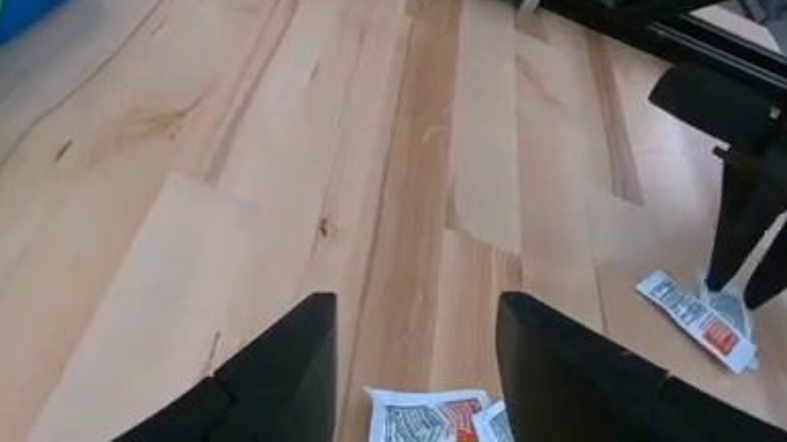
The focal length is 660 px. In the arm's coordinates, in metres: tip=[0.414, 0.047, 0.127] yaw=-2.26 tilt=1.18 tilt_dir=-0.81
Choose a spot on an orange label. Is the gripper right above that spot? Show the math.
Orange label: pixel (463, 408)
Spot straight below the gripper: below the picture
Gap right in the picture ≈ 0.072 m
Gap up in the picture ≈ 0.073 m
Picture right, in the arm's axes = (cos(yaw), sin(yaw)) = (cos(-2.26), sin(-2.26)) = (-0.636, -0.772)
Picture up, in the arm's axes = (-sin(yaw), cos(yaw)) = (0.772, -0.636)
Move = gap right × picture right + gap up × picture up = 0.072 × (-0.636, -0.772) + 0.073 × (0.772, -0.636) = (0.011, -0.102) m
New position = tip + move = (0.414, 0.047) + (0.011, -0.102) = (0.425, -0.055) m
Distance to move = √(0.011² + (-0.102)²) = 0.103 m
Lined up (within 0.02 m)? 0.103 ≥ 0.02, so no
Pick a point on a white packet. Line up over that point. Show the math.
White packet: pixel (423, 428)
Spot straight below the gripper: below the picture
Gap right in the picture ≈ 0.053 m
Gap up in the picture ≈ 0.059 m
Picture right, in the arm's axes = (cos(yaw), sin(yaw)) = (cos(-2.26), sin(-2.26)) = (-0.636, -0.772)
Picture up, in the arm's axes = (-sin(yaw), cos(yaw)) = (0.772, -0.636)
Move = gap right × picture right + gap up × picture up = 0.053 × (-0.636, -0.772) + 0.059 × (0.772, -0.636) = (0.012, -0.078) m
New position = tip + move = (0.414, 0.047) + (0.012, -0.078) = (0.426, -0.031) m
Distance to move = √(0.012² + (-0.078)²) = 0.079 m
Lined up already (within 0.02 m)? 0.079 ≥ 0.02, so no
